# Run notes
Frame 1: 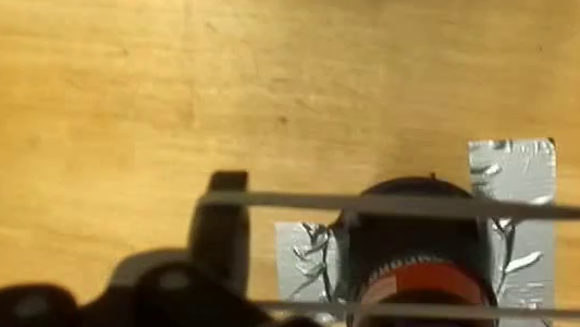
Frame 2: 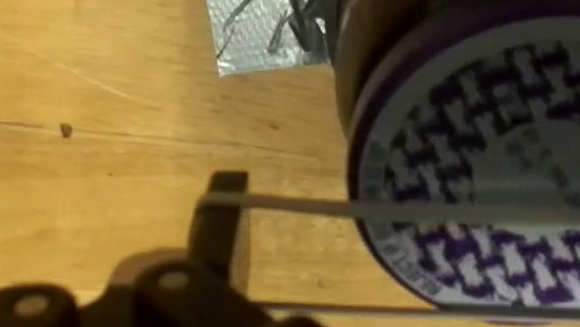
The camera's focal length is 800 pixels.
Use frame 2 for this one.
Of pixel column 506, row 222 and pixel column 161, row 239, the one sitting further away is pixel column 161, row 239.
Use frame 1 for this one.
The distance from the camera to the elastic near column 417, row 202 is 0.44 m.
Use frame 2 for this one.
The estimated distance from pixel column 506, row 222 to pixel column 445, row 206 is 0.01 m.
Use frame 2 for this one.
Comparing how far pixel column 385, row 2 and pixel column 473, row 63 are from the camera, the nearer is pixel column 473, row 63.
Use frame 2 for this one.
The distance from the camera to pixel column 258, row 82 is 0.28 m.
